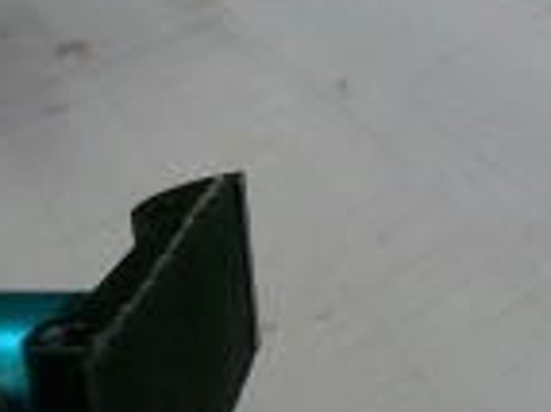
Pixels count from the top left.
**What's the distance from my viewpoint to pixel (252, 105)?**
39.4 cm

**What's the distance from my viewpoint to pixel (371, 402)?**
25.4 cm

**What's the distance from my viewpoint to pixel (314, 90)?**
39.3 cm

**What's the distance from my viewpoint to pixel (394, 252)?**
30.1 cm

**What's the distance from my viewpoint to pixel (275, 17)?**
45.4 cm

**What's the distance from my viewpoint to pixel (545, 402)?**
23.8 cm

